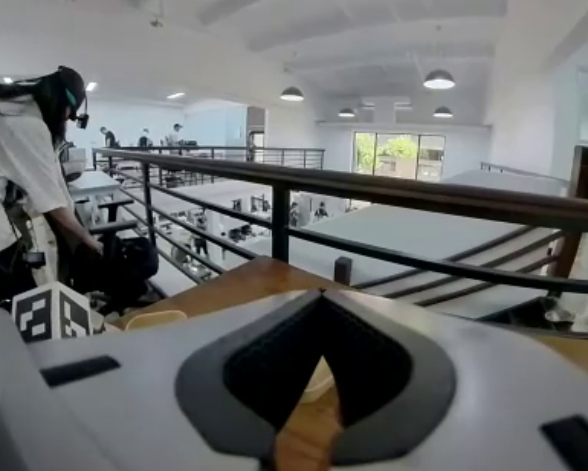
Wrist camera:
| the point at [436, 26]–the point at [425, 66] distance (centimeters) | 152 |
| the point at [462, 46] / the point at [368, 37] distance (centimeters) | 212 |
| the point at [153, 254] depth estimate (centimeters) | 140 |
| viewer distance to the point at [462, 46] (centimeters) | 309 |
